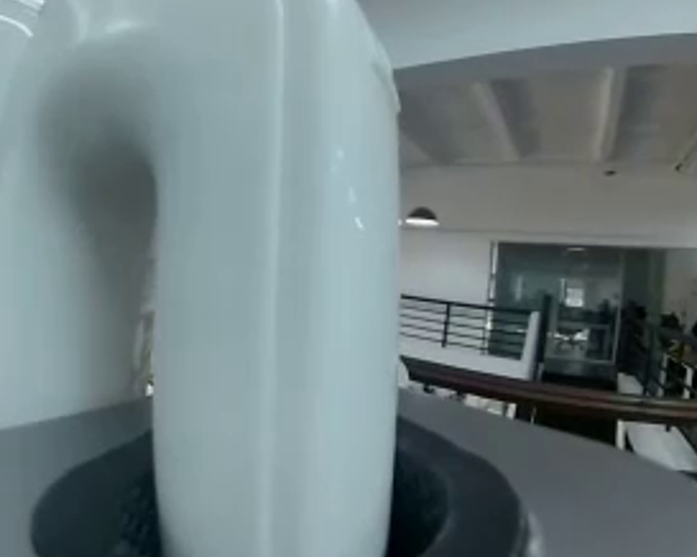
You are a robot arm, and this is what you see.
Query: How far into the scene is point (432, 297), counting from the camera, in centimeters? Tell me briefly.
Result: Point (432, 297) lies at roughly 725.8 cm from the camera.
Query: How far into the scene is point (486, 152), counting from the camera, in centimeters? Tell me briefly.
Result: Point (486, 152) lies at roughly 606.9 cm from the camera.
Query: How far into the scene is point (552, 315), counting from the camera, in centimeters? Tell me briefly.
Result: Point (552, 315) lies at roughly 661.9 cm from the camera.
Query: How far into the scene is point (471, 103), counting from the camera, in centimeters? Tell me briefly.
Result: Point (471, 103) lies at roughly 457.0 cm from the camera.
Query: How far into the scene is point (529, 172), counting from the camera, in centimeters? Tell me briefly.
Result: Point (529, 172) lies at roughly 628.7 cm from the camera.
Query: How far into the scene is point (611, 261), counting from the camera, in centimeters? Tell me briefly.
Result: Point (611, 261) lies at roughly 611.9 cm from the camera.
